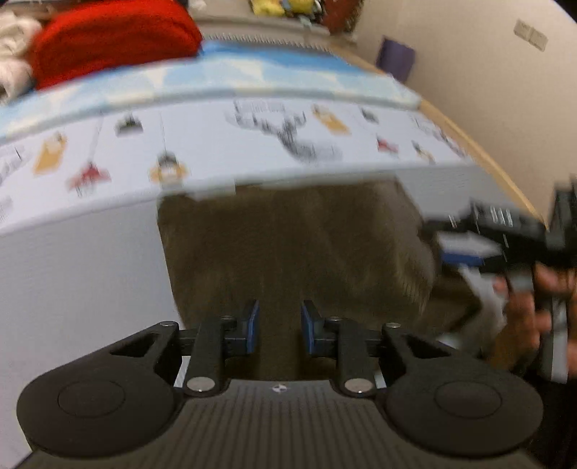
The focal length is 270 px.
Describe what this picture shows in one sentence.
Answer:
A dark garment lies on a bed with a grey cover and a white sheet printed with animals, with black gripper parts in the foreground and part of a hand near another black device at the right.
When you look at this photo, can you tell me which of the two, the spot at pixel [96, 347] or the wall located at [469, 90], is positioned farther away from the camera that took it? Answer in JSON.
Answer:
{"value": "wall located at [469, 90]"}
please estimate depth for the printed sheet located at [216, 144]
(Unit: cm) Answer in JSON.
Answer:
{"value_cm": 42.1}
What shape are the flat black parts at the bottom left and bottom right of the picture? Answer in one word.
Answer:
Round
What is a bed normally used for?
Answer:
A bed is normally used for sleeping or resting.
distance camera the grey bed cover located at [72, 271]
(Unit: cm) Answer in JSON.
Answer:
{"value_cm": 22.7}
